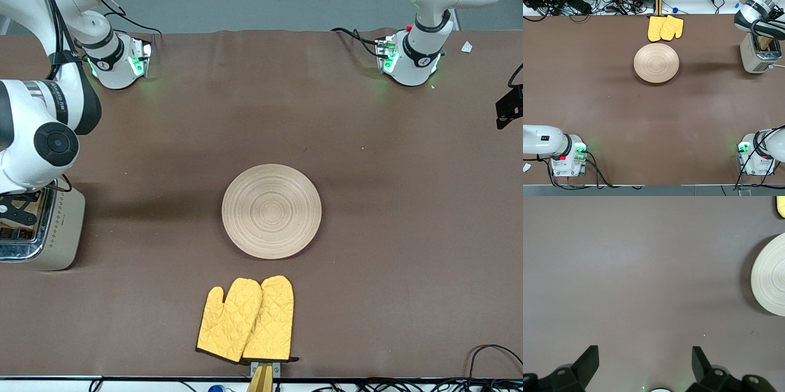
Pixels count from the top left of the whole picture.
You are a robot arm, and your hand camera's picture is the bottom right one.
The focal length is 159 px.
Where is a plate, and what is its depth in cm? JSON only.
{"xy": [770, 275], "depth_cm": 56.1}
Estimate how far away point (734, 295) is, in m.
0.60
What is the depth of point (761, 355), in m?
0.64
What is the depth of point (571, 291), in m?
0.64
